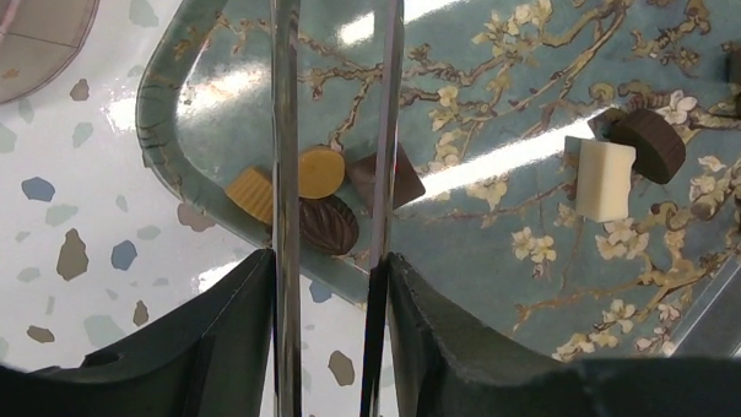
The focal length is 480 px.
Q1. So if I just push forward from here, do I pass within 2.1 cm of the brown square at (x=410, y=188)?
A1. no

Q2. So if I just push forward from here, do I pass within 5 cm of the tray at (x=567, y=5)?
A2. no

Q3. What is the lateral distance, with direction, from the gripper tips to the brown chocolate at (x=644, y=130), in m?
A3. Roughly 0.133 m right for the brown chocolate at (x=644, y=130).

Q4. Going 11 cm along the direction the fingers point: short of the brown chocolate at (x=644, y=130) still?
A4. no

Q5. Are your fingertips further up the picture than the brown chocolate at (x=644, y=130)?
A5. No.

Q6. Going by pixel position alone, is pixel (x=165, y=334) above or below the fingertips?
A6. Pixel (x=165, y=334) appears below the fingertips in the picture.

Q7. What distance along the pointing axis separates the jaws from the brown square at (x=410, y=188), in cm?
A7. 5.8 cm more.

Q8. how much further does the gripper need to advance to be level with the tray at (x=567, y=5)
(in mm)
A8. 122 mm or so.

